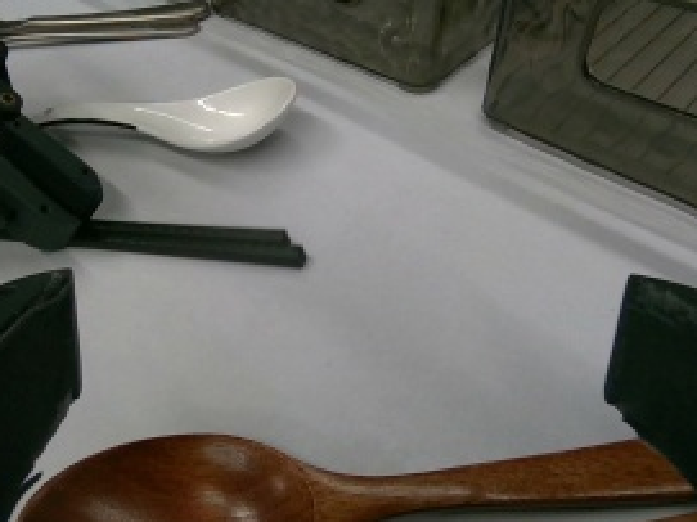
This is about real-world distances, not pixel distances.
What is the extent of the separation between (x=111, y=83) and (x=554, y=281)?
8.68 inches

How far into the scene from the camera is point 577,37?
7.16 inches

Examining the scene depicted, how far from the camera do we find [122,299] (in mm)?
178

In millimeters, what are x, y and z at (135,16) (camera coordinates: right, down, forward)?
(-120, -138, 300)

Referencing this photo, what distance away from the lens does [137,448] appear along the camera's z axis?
5.18 inches

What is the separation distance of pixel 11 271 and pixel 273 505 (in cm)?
13.1

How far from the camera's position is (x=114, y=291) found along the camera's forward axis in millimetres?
181

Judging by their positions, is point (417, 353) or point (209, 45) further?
point (209, 45)

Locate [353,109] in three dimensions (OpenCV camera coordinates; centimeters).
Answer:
(0.2, -6.5, 24.0)

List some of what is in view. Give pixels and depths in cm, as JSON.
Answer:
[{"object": "black chopsticks", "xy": [191, 245], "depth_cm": 19.0}, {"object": "white ceramic spoon", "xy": [191, 114], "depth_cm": 22.3}, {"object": "wooden spoon", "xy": [181, 495], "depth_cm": 12.8}]

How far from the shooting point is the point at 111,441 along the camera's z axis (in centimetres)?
14.7

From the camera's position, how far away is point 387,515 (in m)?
0.13

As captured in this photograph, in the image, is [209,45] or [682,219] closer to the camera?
[682,219]

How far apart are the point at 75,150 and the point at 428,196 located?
152mm

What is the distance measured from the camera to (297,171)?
216mm

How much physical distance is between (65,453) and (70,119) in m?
0.15

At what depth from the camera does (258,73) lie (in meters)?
0.26

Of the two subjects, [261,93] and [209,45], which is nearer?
[261,93]
